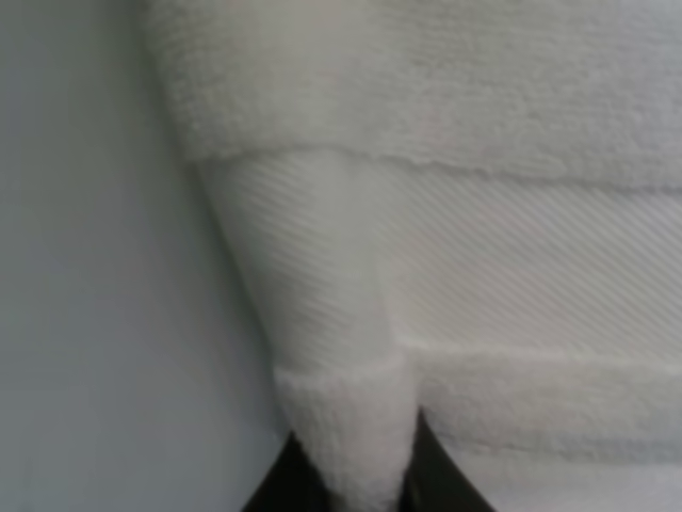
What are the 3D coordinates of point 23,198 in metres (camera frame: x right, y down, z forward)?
(-0.049, -0.009, 0.101)

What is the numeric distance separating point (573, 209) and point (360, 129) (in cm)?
3.5

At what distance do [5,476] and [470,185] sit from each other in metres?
0.096

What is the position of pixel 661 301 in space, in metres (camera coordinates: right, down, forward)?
(0.052, 0.007, 0.107)

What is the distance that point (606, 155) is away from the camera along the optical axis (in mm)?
98

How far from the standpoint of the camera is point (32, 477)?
117 millimetres

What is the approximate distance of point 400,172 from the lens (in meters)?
0.101

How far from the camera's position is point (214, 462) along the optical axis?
116mm

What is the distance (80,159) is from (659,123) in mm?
87

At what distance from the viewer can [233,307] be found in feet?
0.354

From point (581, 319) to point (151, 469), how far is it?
0.259 ft

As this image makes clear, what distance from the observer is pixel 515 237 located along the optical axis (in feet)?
0.337

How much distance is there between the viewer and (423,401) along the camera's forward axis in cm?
10.7

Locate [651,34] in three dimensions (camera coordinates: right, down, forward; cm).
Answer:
(4.5, -3.2, 9.5)

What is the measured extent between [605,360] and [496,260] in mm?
26

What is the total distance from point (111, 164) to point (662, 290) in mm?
89

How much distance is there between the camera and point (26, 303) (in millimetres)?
107

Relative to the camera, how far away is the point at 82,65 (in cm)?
9.6
